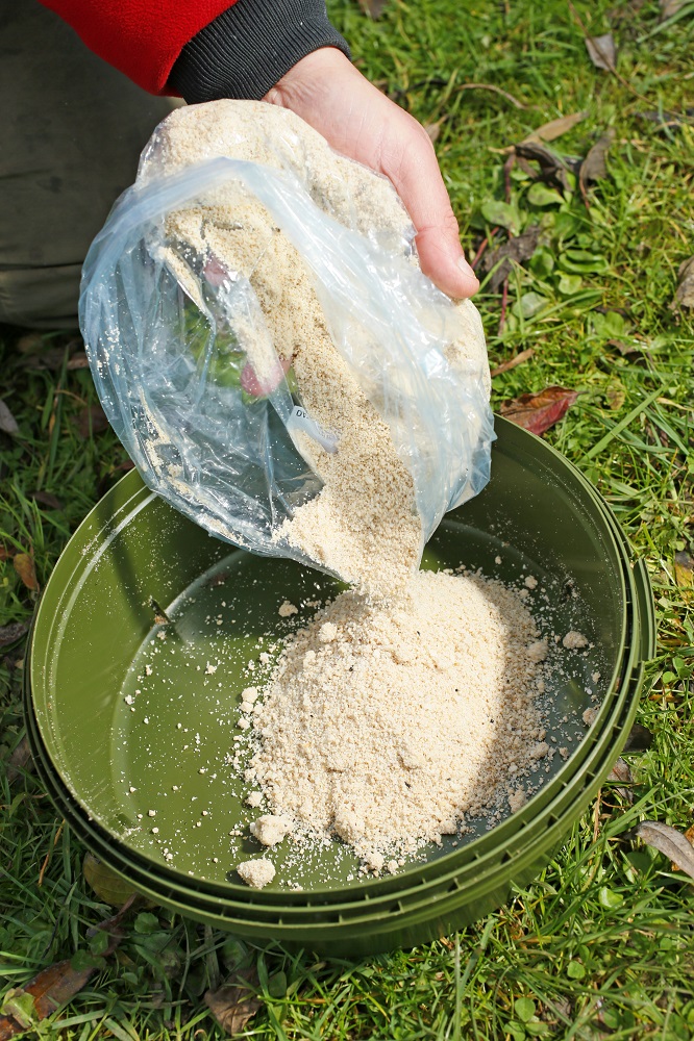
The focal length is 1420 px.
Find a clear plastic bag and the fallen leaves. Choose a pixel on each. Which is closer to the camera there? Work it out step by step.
Clear plastic bag: pixel (237, 369), depth ~ 68.3 cm
Fallen leaves: pixel (539, 408), depth ~ 79.1 cm
Depths: 68.3 < 79.1
Closer: clear plastic bag
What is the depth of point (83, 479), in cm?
81.8
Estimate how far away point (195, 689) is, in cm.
72.3
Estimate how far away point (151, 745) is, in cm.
70.6
